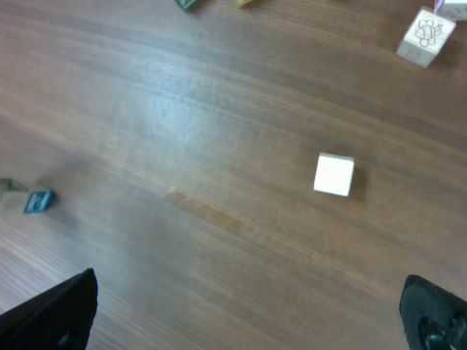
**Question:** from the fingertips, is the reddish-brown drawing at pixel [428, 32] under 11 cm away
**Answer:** No

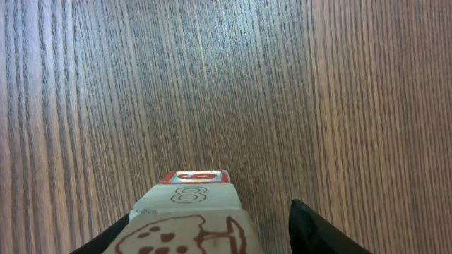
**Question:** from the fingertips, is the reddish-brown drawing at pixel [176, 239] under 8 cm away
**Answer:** Yes

